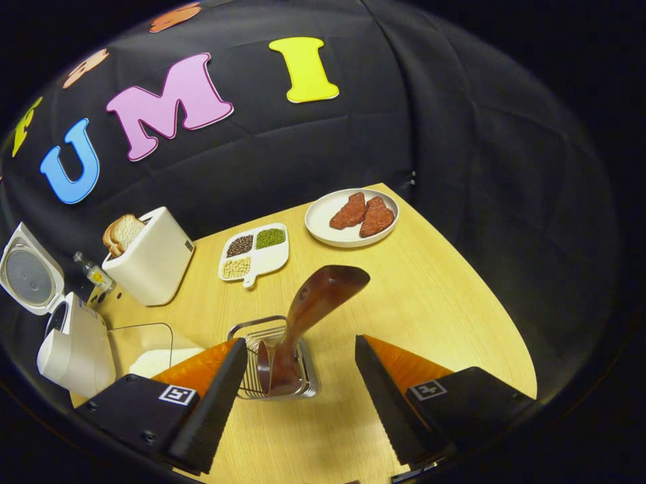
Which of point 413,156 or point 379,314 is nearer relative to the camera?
point 379,314

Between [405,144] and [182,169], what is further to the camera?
[405,144]

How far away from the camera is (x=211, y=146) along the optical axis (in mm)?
479

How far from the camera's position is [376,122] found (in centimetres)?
57.9

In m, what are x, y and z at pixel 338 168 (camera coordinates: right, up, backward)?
(0.055, 0.263, -0.646)

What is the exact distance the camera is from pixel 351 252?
0.387 metres

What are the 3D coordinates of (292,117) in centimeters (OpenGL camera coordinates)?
(-7.2, 39.2, -50.2)

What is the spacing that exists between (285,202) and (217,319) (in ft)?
1.508

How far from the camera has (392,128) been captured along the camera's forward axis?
60.5cm

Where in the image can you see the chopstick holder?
(309, 378)

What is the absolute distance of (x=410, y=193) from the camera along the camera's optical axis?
79.8cm

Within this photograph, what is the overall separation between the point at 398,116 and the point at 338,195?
43.0 centimetres

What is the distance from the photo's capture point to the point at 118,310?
36.4 centimetres

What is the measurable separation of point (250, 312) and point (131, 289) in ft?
0.956

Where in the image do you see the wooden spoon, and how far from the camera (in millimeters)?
[310, 316], 115 millimeters

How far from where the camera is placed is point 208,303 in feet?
1.164

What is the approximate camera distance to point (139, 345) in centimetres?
22.8

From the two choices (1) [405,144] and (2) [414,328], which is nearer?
(2) [414,328]

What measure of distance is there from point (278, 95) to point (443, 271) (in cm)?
60.3
